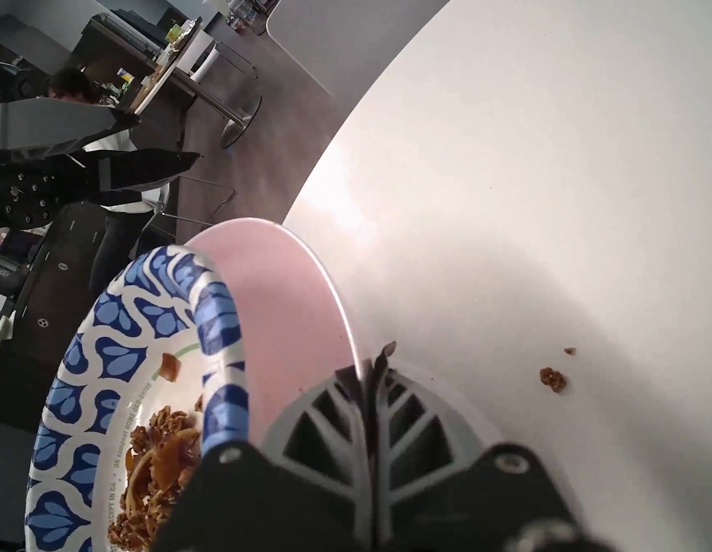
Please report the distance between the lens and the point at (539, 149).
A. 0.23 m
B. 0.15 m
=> A
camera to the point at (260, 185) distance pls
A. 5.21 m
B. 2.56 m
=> B
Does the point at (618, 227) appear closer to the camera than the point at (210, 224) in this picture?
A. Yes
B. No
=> A
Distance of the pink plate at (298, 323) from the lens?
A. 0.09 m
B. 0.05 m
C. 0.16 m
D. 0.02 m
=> C
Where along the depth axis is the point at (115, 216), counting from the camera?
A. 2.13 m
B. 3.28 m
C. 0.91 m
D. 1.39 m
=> A
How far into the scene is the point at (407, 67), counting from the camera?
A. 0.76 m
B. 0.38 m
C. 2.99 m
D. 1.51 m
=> B
